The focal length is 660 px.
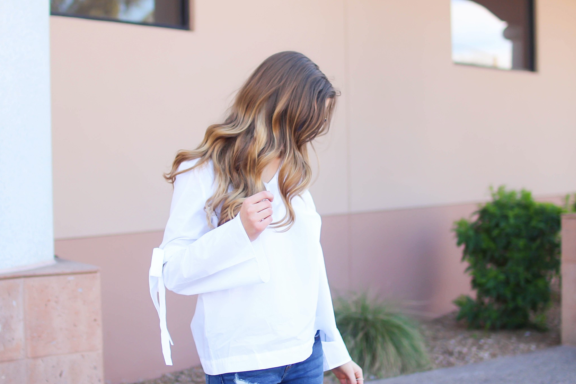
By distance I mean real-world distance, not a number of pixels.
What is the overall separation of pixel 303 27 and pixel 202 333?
452 cm

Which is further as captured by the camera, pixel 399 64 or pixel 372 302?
pixel 399 64

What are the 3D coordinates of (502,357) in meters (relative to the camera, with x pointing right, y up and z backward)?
(1.79, -1.39, -5.54)

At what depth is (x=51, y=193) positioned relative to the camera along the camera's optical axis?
312 centimetres

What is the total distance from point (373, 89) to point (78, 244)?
3341mm

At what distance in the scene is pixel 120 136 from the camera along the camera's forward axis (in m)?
4.91

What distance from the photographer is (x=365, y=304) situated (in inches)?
210

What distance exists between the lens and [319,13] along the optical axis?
20.1 ft

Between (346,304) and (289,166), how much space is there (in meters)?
3.54

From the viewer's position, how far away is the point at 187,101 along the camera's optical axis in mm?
5290

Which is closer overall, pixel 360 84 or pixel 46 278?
pixel 46 278

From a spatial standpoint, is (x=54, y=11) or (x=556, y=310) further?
(x=556, y=310)

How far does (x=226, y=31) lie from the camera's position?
551 centimetres

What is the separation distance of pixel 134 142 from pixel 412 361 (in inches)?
108

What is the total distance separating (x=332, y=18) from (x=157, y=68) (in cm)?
195

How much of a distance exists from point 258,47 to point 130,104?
135cm

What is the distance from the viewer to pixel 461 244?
256 inches

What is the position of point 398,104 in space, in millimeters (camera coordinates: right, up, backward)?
(1129, 901, -6770)

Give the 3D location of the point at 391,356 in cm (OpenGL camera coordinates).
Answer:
(78, -125, -500)

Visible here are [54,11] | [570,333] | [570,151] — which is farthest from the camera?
[570,151]

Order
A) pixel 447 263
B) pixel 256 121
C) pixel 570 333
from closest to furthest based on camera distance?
pixel 256 121, pixel 570 333, pixel 447 263

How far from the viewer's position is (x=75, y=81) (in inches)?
184

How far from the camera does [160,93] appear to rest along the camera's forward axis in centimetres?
513
